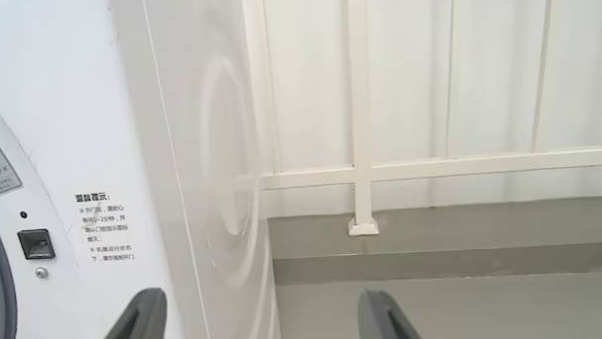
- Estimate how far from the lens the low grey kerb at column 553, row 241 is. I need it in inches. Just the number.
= 46.4
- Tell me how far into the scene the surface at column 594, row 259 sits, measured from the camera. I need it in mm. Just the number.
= 1164
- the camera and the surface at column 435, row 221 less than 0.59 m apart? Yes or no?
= No.
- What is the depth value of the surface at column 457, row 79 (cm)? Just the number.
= 131.2
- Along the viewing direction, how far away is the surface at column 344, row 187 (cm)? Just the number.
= 143.1
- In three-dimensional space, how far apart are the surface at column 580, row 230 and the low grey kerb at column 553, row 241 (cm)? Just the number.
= 9.3
